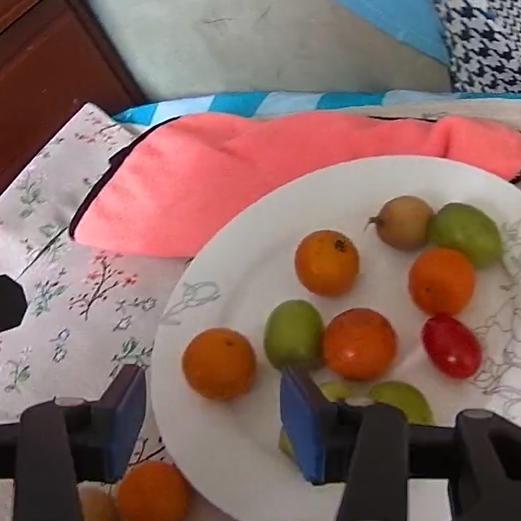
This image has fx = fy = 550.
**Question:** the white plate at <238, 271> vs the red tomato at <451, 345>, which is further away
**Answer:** The white plate sits farther back.

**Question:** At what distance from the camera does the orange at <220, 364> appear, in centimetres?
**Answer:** The depth is 23.1 centimetres.

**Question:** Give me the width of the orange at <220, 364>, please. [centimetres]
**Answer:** 3.3 centimetres

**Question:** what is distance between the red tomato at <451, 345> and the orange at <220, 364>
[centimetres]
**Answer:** ~9.7 centimetres

